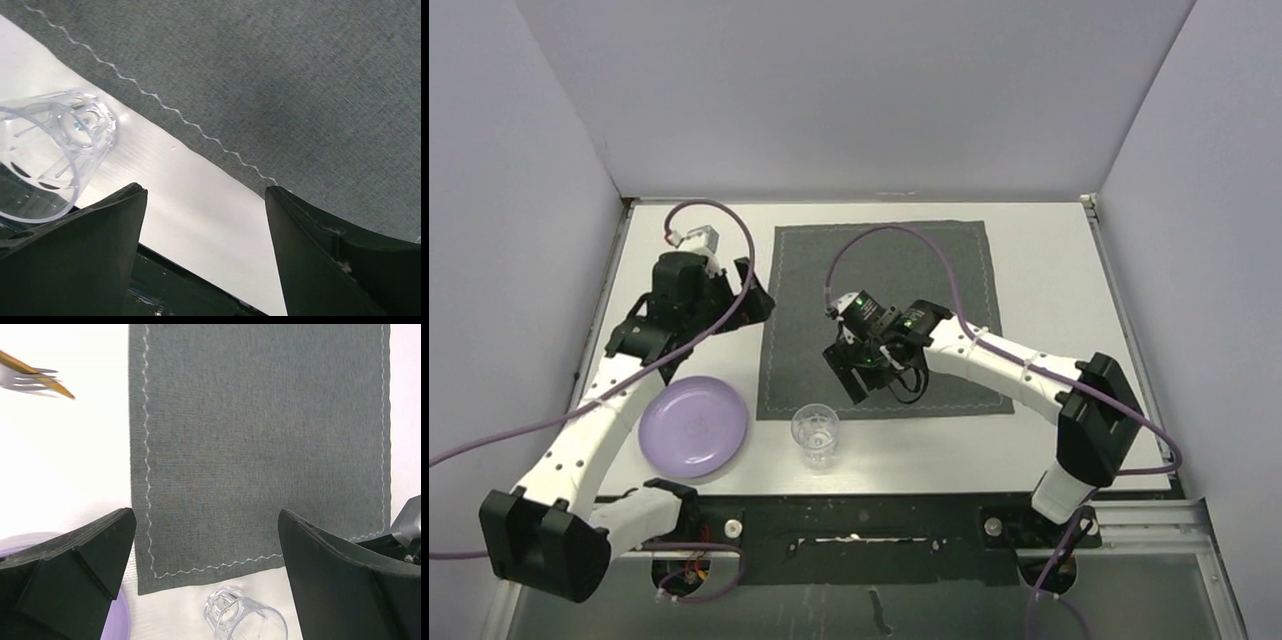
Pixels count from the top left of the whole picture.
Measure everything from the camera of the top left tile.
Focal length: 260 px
1. Along the gripper's forward direction, how far do the fingertips have left to the grey placemat at (296, 79)?
4.1 in.
2. Does the end effector need a leftward or rightward shift to align with the grey placemat at (296, 79)?
Right.
